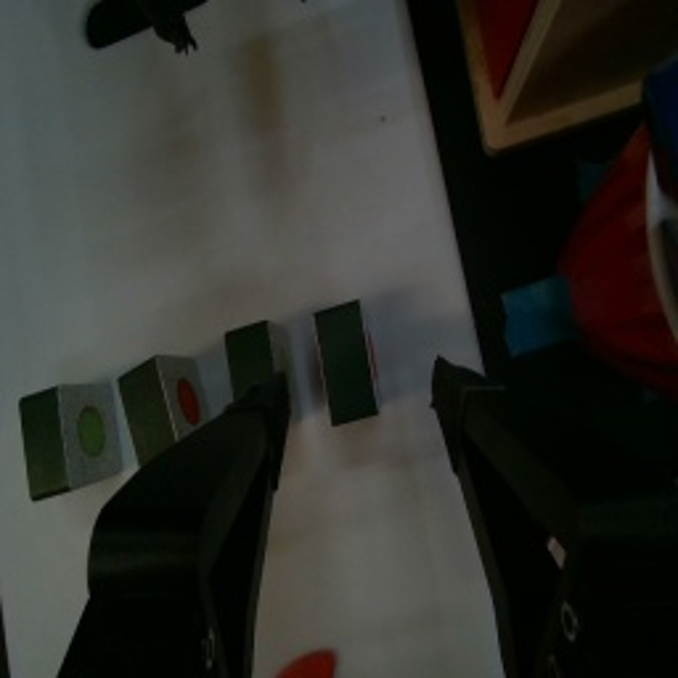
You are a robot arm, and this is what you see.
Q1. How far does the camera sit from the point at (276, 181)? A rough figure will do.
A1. ~22 centimeters

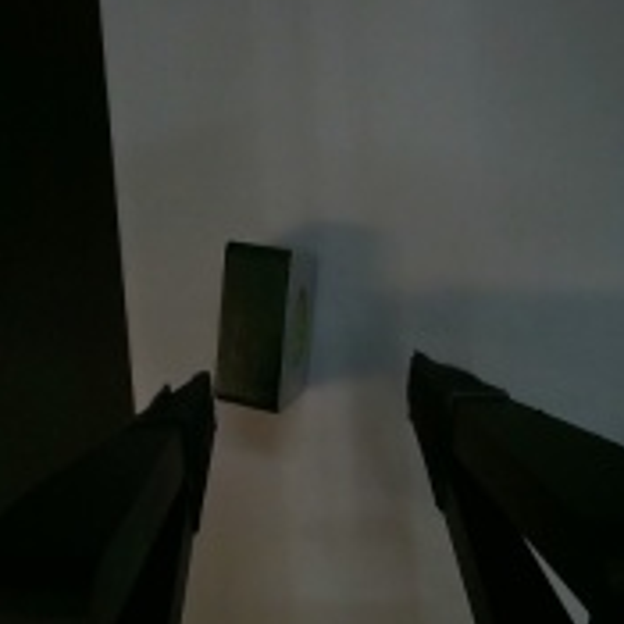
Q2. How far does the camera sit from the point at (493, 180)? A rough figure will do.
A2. ~19 centimeters

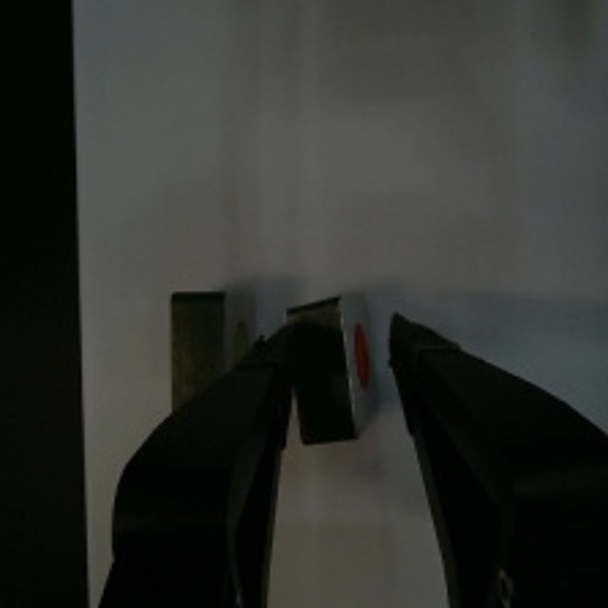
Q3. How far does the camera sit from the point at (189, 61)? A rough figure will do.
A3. ~19 centimeters

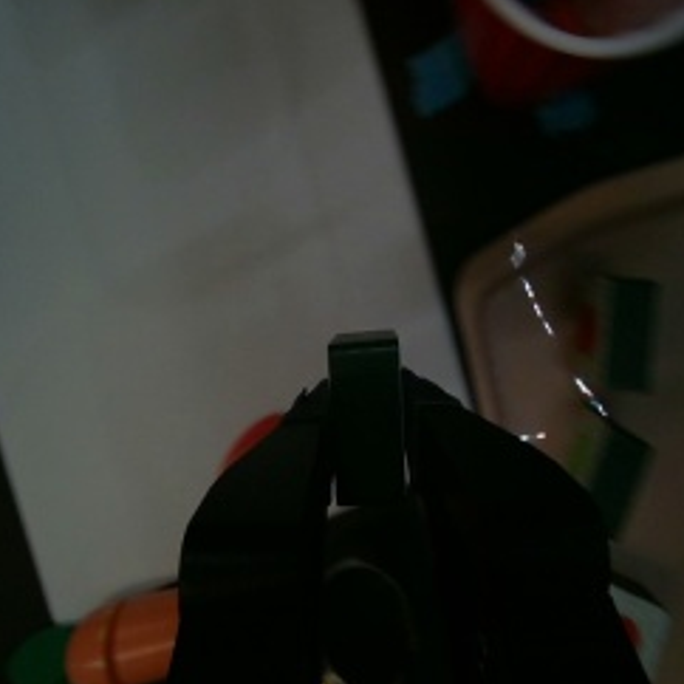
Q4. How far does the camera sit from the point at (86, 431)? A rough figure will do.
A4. ~27 centimeters

